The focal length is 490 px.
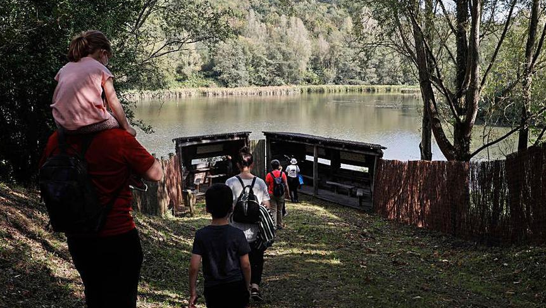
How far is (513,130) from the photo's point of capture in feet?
40.0

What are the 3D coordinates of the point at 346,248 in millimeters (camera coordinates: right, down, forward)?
(1506, 1929, 10045)

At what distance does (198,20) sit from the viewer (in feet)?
61.2

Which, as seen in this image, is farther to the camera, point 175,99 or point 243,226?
point 175,99

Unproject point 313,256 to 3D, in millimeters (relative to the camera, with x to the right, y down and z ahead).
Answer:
(729, 1853, 8820)

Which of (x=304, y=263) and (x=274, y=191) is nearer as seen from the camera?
(x=304, y=263)

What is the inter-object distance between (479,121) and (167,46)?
77.6 ft

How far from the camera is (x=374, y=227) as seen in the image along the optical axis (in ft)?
43.0

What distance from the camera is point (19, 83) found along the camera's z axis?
832 centimetres

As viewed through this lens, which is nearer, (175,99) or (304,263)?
(304,263)

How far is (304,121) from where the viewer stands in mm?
45461

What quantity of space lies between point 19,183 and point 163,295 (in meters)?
4.43

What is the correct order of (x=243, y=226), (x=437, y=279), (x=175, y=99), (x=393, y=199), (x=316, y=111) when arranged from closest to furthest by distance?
(x=243, y=226)
(x=437, y=279)
(x=393, y=199)
(x=316, y=111)
(x=175, y=99)

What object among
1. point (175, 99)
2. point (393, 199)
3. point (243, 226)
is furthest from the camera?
point (175, 99)

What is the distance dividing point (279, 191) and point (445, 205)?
175 inches

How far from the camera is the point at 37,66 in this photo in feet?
27.4

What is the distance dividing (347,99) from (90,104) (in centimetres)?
7177

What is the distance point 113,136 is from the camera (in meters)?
2.58

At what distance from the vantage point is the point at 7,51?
25.4 feet

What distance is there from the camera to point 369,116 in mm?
49448

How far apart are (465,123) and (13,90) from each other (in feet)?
33.5

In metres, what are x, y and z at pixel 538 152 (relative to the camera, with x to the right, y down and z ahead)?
(4.45, -0.03, 8.20)

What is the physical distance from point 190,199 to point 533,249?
9.41 metres
